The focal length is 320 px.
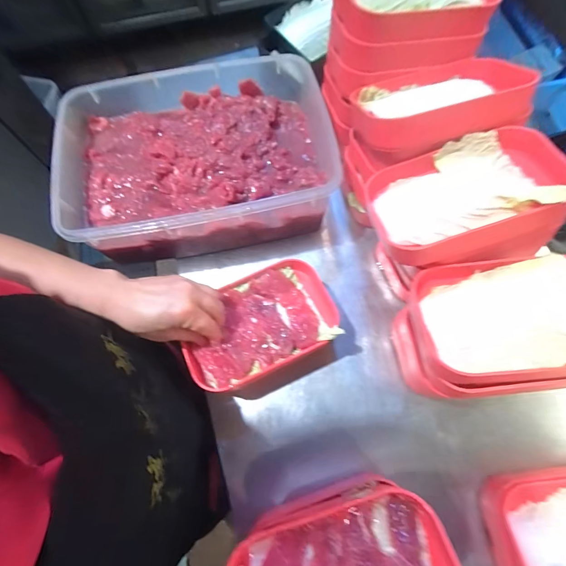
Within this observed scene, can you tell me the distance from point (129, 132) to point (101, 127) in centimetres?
4.4

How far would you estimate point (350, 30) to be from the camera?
38.4cm

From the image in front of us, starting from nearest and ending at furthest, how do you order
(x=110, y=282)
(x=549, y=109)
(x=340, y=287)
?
(x=110, y=282), (x=340, y=287), (x=549, y=109)

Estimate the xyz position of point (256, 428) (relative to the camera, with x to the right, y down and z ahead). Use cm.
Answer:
(-3.4, 19.1, 42.3)

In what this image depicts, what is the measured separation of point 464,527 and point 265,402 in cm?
27.1

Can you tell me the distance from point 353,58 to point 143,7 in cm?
192.3

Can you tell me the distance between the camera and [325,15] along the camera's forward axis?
0.498 meters

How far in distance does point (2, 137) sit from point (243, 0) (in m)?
1.441

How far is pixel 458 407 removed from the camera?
0.424m

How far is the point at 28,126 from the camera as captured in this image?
3.640 ft

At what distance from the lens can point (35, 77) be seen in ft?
4.652

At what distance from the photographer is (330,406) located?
0.428 m

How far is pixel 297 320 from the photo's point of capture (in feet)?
1.353

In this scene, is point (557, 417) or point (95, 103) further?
point (95, 103)

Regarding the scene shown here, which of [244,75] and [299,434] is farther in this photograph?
[244,75]

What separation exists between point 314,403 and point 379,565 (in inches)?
7.12

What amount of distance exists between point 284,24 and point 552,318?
22.34 inches

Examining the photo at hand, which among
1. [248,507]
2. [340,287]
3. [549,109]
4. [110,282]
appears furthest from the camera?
[549,109]

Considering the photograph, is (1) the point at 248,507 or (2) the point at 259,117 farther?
(2) the point at 259,117

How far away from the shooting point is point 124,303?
0.329m

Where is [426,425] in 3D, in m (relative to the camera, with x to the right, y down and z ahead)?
(0.185, 0.184, 0.416)

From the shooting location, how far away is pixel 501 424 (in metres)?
0.415

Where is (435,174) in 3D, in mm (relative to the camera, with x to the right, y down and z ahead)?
(176, -125, 372)
